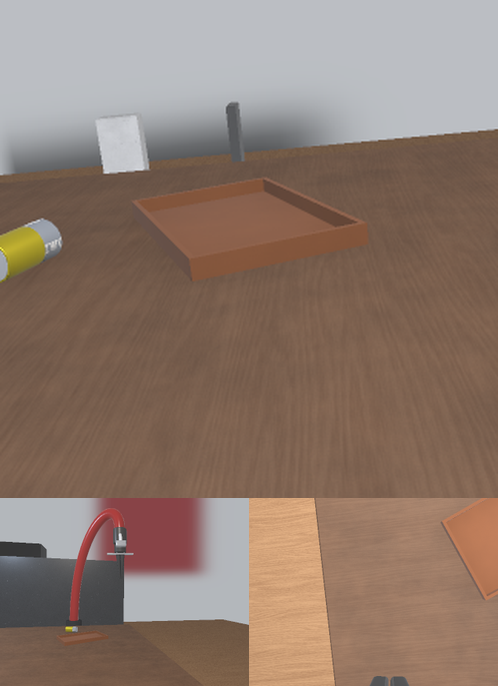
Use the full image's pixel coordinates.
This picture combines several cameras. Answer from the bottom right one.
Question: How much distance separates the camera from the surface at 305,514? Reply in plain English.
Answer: I'd estimate 110.2 centimeters.

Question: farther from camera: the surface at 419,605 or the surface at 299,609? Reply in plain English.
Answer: The surface at 299,609.

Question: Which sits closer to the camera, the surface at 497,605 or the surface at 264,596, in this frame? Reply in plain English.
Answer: Closer: the surface at 497,605

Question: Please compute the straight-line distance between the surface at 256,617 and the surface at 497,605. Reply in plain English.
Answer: Around 98.2 centimeters.

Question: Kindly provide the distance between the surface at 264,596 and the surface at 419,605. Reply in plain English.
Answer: That's roughly 88.9 centimeters.

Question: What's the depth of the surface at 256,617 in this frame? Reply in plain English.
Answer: It's about 115.3 centimeters away.

